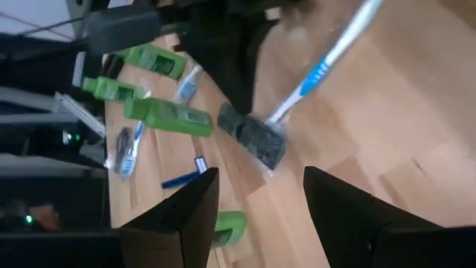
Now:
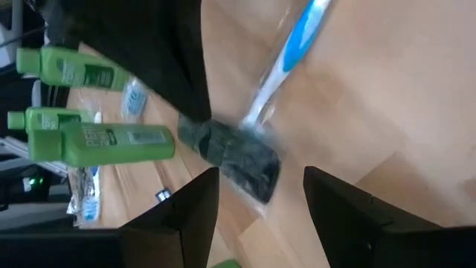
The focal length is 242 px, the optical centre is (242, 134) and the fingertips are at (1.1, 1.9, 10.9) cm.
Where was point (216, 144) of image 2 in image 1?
[247, 131]
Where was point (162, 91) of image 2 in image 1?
[223, 88]
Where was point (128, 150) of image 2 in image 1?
[183, 124]
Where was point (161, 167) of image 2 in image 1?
[198, 141]
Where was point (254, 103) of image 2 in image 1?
[278, 110]
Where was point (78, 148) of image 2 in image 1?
[155, 116]
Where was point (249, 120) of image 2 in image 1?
[272, 120]
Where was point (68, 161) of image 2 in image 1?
[146, 122]
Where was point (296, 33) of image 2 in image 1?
[312, 73]
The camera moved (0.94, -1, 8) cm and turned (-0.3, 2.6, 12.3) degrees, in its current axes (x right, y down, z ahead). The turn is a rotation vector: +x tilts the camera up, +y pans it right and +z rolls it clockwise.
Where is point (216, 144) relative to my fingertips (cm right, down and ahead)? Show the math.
Same point in image 1: (247, 131)
Lens distortion: small
Corrected for the turn = (247, 131) rotated by (0.3, -2.6, -12.3) degrees = (235, 130)
Disparity in x = 235 − 216 = 19 px
Pixels from centre = 235 − 242 = -7 px
Depth = (focal length × move right − pixels from centre × move ahead) ÷ disparity = (242 × 0.94 − (-7) × 8) ÷ 19 = (227.48 − (-56)) ÷ 19 = 283.48 ÷ 19 = 14.9 cm
Right of the camera = (x − centre x) × depth ÷ focal length = (216 − 242) × 14.9 ÷ 242 = -1.6 cm
Down from the camera = (y − centre y) × depth ÷ focal length = (144 − 134) × 14.9 ÷ 242 = 0.6 cm
Offset = (right, down, depth) − fingertips = (-1.6, 0.6, 14.9) − (1.1, 1.9, 10.9) = (-2.7, -1.3, 4.0) cm
Would the fingertips close on that exact spot? no
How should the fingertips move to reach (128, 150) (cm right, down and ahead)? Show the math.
Same point in image 1: (183, 124)
Lens distortion: small
Corrected for the turn = (183, 124) rotated by (0.3, -2.6, -12.3) degrees = (170, 137)
Disparity in x = 170 − 128 = 42 px
Pixels from centre = 170 − 242 = -72 px
Depth = (focal length × move right − pixels from centre × move ahead) ÷ disparity = (242 × 0.94 − (-72) × 8) ÷ 42 = (227.48 − (-576)) ÷ 42 = 803.48 ÷ 42 = 19.1 cm
Right of the camera = (x − centre x) × depth ÷ focal length = (128 − 242) × 19.1 ÷ 242 = -9.0 cm
Down from the camera = (y − centre y) × depth ÷ focal length = (150 − 134) × 19.1 ÷ 242 = 1.3 cm
Offset = (right, down, depth) − fingertips = (-9.0, 1.3, 19.1) − (1.1, 1.9, 10.9) = (-10.1, -0.6, 8.2) cm
Would the fingertips close on that exact spot? no
